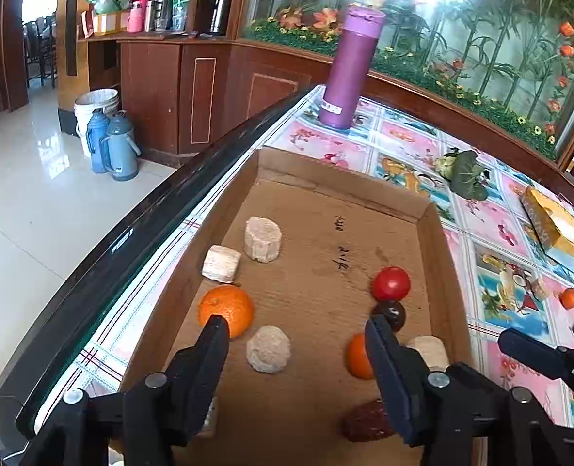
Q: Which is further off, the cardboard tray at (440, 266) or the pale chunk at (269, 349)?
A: the cardboard tray
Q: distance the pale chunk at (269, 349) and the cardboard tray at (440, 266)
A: 18.0cm
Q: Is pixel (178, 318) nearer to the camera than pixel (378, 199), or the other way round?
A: pixel (178, 318)
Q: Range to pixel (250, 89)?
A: 133.8cm
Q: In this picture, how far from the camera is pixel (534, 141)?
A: 106.2cm
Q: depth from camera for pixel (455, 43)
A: 99.0cm
